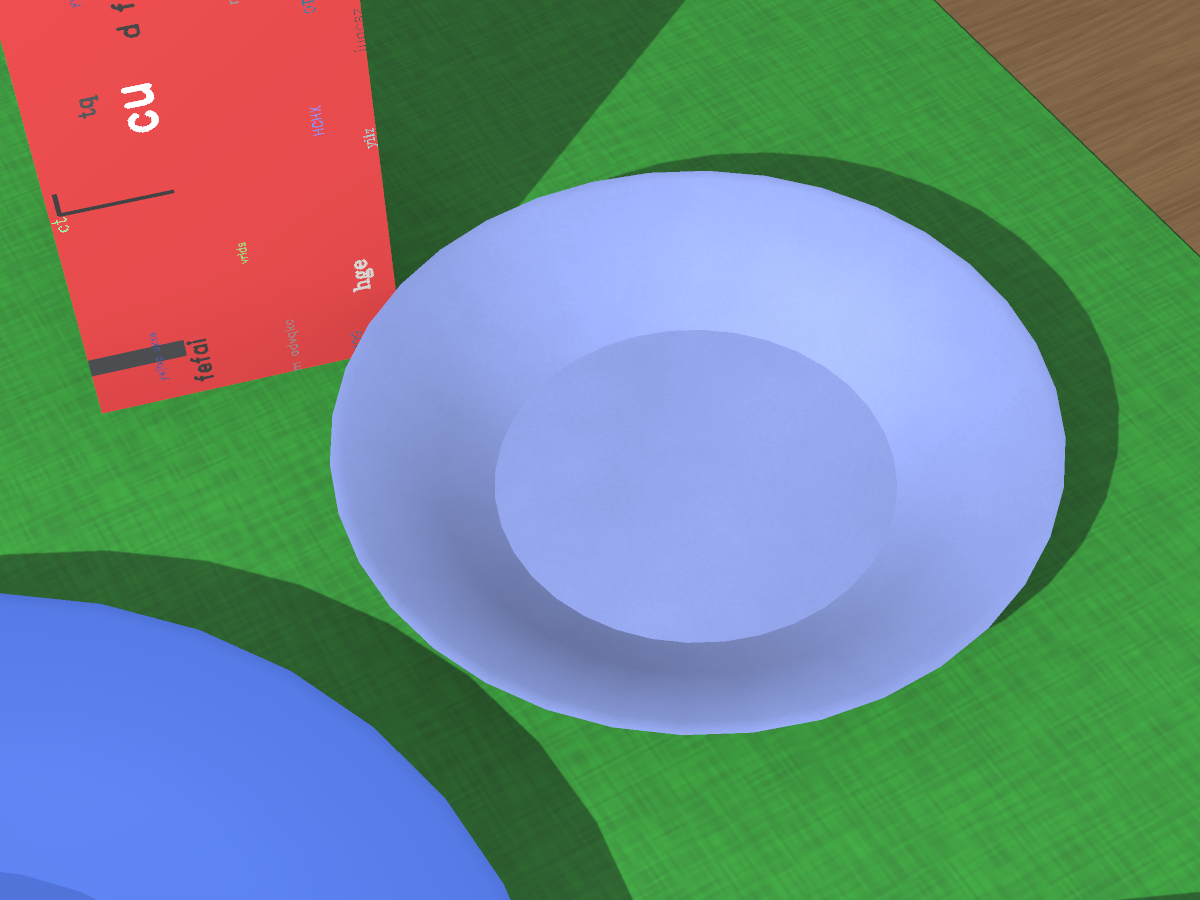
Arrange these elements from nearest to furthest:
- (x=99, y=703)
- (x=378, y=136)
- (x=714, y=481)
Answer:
(x=99, y=703), (x=714, y=481), (x=378, y=136)

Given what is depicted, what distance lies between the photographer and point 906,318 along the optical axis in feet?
1.88

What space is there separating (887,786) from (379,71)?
0.822 feet

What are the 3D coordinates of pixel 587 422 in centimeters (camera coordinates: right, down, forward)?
(-0.3, -0.6, 56.6)

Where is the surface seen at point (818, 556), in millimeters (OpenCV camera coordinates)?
(48, 23, 540)

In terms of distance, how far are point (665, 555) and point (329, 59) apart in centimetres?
12.9

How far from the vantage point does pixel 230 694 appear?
501 mm

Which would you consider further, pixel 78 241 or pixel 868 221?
pixel 868 221

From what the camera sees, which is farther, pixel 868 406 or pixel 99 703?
pixel 868 406

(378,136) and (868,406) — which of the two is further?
(378,136)

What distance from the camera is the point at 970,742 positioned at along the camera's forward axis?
20.22 inches

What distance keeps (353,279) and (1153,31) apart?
1233mm

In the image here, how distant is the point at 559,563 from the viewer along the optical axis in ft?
1.77

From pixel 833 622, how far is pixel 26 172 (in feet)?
0.81

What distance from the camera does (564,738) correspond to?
51.6 centimetres

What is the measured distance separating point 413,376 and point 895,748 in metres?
0.14

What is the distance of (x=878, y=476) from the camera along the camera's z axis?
55.4cm

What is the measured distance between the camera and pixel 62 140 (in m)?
0.51

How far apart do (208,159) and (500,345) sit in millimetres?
86

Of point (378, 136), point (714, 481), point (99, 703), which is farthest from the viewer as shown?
point (378, 136)

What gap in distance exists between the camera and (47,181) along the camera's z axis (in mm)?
518

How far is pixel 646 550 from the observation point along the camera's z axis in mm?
542

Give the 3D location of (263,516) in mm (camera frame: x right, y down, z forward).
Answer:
(-76, 15, 556)
